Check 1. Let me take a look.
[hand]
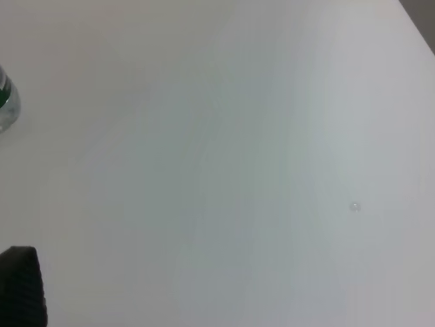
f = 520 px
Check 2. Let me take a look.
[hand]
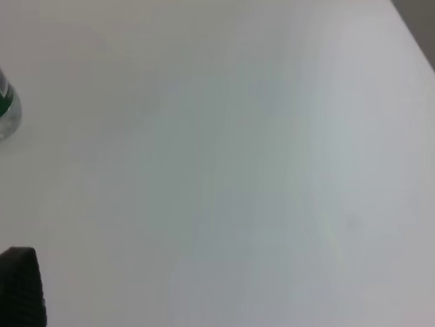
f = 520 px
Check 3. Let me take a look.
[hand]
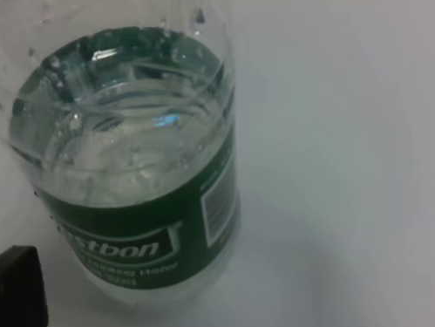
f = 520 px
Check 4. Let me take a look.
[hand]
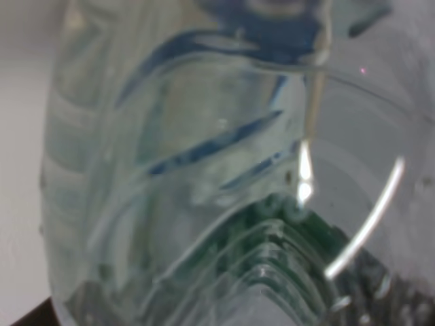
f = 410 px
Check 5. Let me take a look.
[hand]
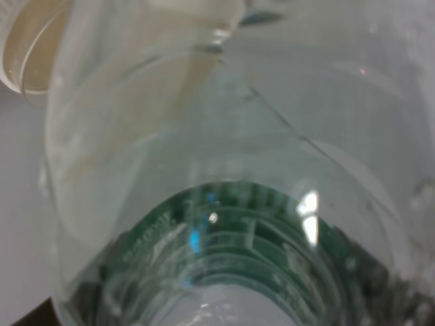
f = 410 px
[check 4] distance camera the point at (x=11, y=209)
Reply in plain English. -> That's 27.6 centimetres.
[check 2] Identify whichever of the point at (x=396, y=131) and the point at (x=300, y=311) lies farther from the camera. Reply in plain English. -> Probably the point at (x=396, y=131).
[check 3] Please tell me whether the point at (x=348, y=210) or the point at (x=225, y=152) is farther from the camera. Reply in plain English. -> The point at (x=348, y=210), it's more distant.
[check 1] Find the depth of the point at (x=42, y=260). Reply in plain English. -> Approximately 39.6 centimetres.
